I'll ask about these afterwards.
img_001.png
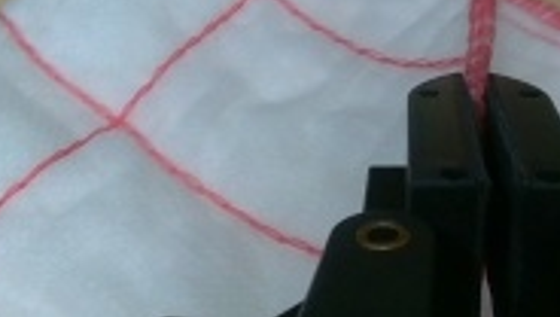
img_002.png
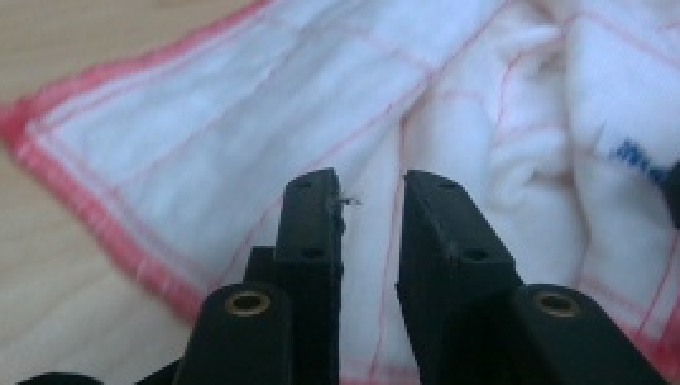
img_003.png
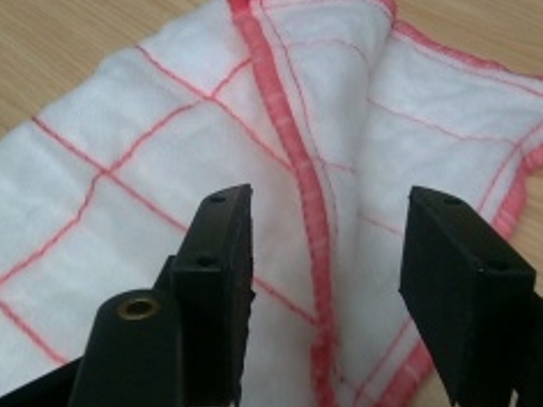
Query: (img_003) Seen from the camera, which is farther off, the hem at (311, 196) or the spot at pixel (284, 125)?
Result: the spot at pixel (284, 125)
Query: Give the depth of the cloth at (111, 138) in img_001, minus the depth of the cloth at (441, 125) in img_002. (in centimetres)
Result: -2.4 centimetres
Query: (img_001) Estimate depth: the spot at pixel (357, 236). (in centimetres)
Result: 7.1 centimetres
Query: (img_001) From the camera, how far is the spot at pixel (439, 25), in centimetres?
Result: 15.2 centimetres
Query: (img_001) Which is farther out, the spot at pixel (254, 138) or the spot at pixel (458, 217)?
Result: the spot at pixel (254, 138)
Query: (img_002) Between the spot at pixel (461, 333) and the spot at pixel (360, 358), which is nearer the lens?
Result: the spot at pixel (461, 333)
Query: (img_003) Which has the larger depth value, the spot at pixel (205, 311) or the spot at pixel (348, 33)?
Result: the spot at pixel (348, 33)
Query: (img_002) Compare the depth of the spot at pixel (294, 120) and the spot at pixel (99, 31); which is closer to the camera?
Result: the spot at pixel (294, 120)
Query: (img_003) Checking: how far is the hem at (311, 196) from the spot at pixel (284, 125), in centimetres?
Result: 3.1 centimetres
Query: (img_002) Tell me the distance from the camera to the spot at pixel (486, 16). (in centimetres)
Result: 17.0 centimetres
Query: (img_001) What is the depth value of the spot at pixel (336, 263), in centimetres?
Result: 6.7 centimetres
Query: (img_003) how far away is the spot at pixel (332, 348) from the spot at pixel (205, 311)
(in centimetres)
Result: 6.1 centimetres
